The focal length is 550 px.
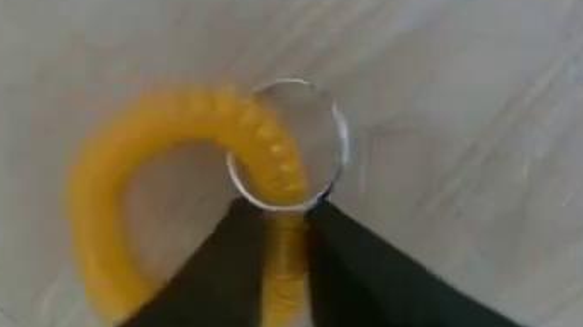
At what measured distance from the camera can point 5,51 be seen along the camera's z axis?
0.10 metres

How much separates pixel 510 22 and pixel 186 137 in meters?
0.06

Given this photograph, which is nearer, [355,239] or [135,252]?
[355,239]

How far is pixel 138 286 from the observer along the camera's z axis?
0.10m

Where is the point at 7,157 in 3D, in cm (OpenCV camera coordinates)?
(-5.5, -0.1, 10.1)

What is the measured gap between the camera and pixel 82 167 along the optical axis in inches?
3.91

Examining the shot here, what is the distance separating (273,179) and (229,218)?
0.037 ft

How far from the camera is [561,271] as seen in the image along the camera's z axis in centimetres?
12.3

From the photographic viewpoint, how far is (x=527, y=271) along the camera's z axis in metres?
0.12

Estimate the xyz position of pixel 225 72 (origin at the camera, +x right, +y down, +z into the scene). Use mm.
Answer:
(-13, -17, 102)

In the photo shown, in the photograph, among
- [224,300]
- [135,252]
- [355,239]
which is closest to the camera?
[224,300]

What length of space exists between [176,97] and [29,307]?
55 millimetres

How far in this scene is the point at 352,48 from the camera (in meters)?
0.10

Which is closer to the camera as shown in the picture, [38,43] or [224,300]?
[224,300]

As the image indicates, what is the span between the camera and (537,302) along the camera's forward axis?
0.12m

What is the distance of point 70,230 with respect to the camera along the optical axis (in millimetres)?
106

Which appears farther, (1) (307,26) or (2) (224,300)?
(1) (307,26)

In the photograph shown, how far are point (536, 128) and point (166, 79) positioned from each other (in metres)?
0.07

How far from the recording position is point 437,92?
0.358 ft

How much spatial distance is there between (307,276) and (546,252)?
5.3 cm

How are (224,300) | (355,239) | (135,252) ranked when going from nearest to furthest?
(224,300)
(355,239)
(135,252)

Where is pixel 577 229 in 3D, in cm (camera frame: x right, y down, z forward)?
(5.7, 1.3, 12.0)
